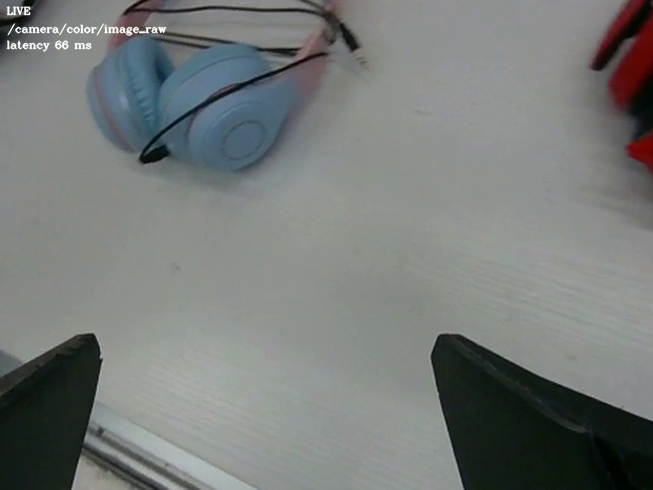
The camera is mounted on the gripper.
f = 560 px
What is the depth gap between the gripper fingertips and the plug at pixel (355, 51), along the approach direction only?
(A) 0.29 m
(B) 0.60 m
(A) 0.29 m
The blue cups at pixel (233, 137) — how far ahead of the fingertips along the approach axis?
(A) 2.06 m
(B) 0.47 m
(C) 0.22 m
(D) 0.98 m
(C) 0.22 m
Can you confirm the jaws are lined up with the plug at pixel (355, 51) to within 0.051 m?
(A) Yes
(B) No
(B) No
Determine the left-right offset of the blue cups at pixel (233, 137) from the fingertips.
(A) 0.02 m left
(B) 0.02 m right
(A) 0.02 m left
